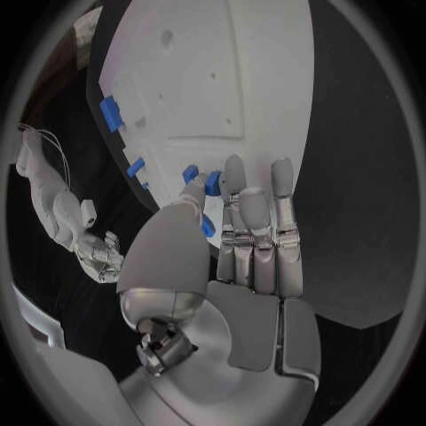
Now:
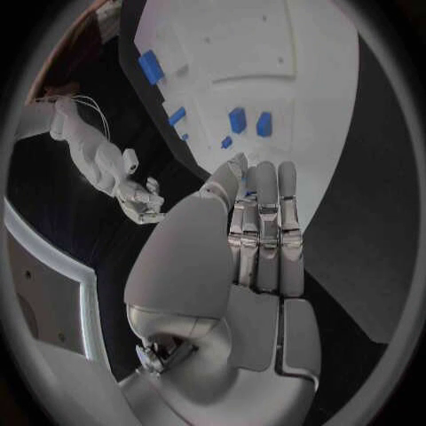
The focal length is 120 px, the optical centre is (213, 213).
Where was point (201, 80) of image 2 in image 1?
[157, 134]
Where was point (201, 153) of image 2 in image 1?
[162, 202]
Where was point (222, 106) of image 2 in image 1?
[177, 161]
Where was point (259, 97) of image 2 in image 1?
[211, 155]
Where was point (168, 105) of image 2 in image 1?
[128, 153]
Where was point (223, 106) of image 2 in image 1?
[178, 161]
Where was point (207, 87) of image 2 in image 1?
[163, 142]
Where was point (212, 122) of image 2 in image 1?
[170, 175]
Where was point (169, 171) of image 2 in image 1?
[132, 215]
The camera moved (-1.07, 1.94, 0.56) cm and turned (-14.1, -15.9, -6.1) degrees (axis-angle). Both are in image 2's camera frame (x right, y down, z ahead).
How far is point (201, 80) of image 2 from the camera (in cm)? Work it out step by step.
Match in image 1: (157, 134)
Lens distortion: too large to triangulate
Depth ≈ 13.1 cm
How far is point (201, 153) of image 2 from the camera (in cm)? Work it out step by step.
Match in image 1: (162, 202)
Lens distortion: too large to triangulate
Depth ≈ 33.1 cm
